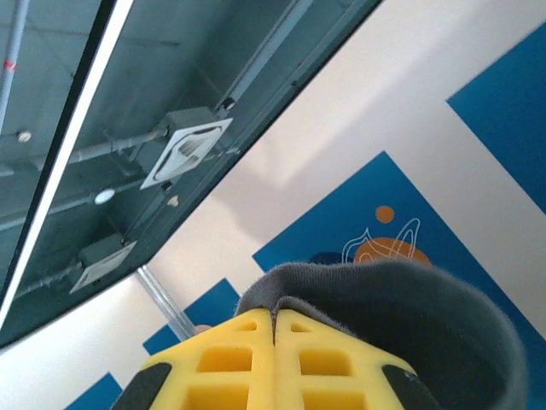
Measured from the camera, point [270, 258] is 31.9 inches away.
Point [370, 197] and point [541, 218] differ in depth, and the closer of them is point [541, 218].
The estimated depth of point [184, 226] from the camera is 36.4 inches.
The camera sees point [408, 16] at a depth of 20.4 inches.
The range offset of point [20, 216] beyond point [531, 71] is 99.1 inches.
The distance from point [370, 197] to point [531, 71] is 11.9 inches.
